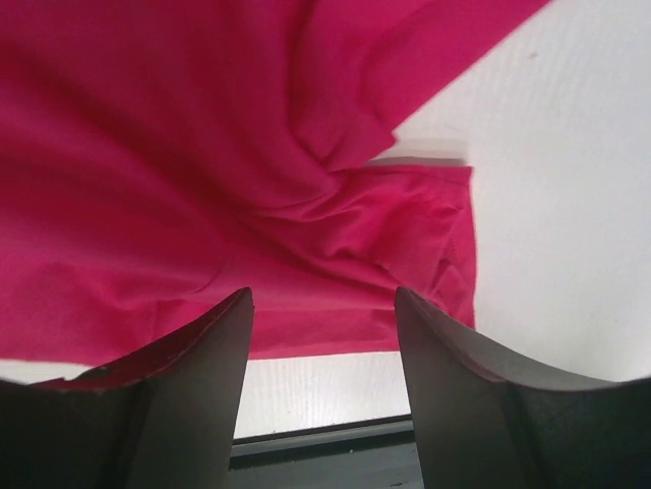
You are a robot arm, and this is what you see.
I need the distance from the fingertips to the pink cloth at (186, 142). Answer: ~8.0 centimetres
